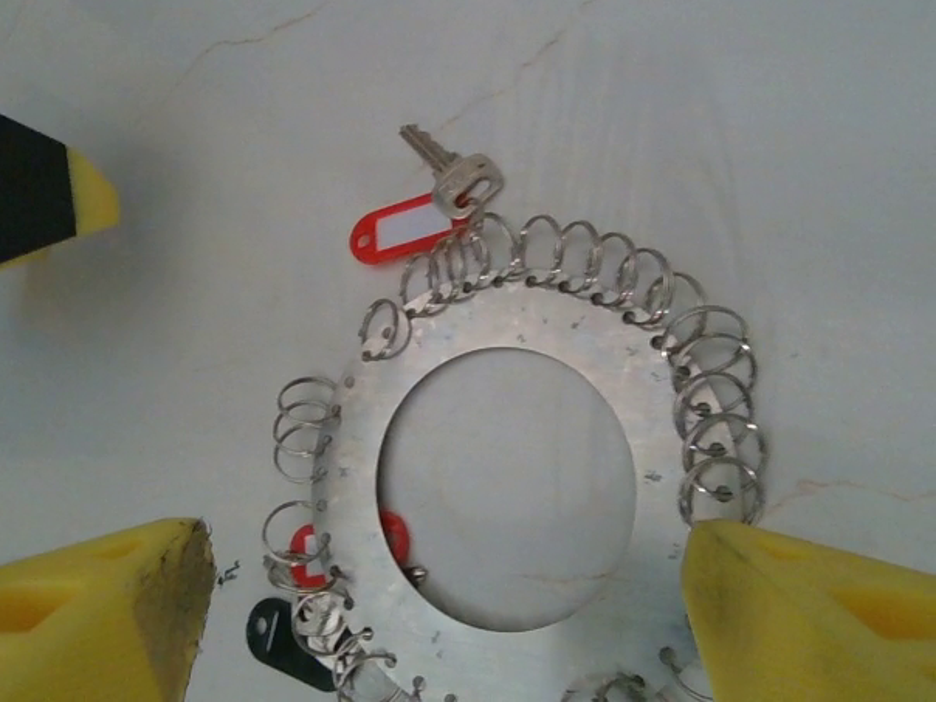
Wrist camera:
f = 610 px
- If y counts upward from the bottom of the image, does max(y of the black tag at (x=273, y=643), y of the red-tagged key at (x=400, y=230)) equal the y of the black tag at (x=273, y=643)?
- no
- From which side should air be blown at the black tag at (x=273, y=643) to move it away from the photo's middle, left or right?
- right
- Which side of the photo, bottom or top, should a crop start from so that the red-tagged key at (x=400, y=230) disappears before the black tag at (x=273, y=643)?
- top
